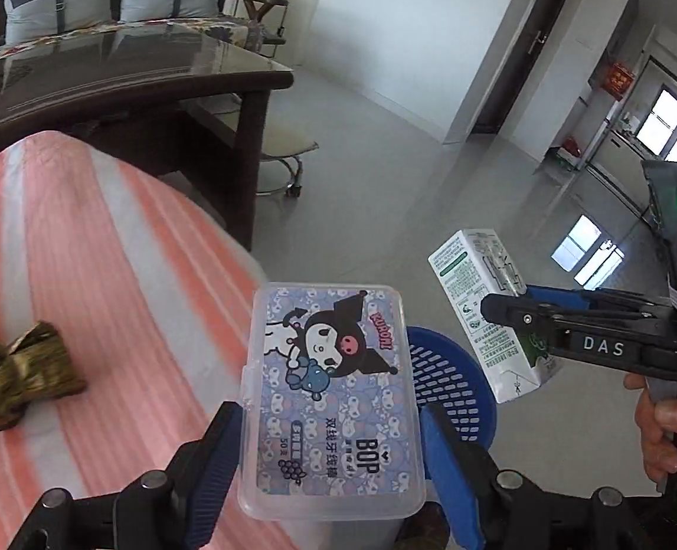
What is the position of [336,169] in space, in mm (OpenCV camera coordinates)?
(-6, -432, 1434)

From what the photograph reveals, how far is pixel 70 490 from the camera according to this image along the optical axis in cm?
12.8

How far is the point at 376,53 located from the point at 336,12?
50.4cm

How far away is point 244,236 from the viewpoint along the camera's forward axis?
89.6cm

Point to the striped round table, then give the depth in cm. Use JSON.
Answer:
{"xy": [59, 280], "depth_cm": 21.2}

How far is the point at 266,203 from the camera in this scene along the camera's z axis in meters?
1.124

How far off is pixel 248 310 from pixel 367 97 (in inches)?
98.44

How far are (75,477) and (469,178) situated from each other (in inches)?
80.31

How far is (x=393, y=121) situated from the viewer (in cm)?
215.1

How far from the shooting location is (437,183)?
65.28 inches

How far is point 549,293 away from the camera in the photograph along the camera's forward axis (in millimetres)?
204

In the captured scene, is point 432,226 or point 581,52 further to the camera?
point 581,52

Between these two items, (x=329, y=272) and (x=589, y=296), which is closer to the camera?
(x=589, y=296)

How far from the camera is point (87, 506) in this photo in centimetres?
5.6

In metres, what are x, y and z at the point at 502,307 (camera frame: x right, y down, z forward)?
(0.089, 0.016, 0.183)

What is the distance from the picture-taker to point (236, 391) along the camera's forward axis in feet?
0.651

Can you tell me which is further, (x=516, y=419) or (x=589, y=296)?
(x=516, y=419)

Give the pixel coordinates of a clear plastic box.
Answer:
(330, 399)

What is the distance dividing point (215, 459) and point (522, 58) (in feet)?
11.104
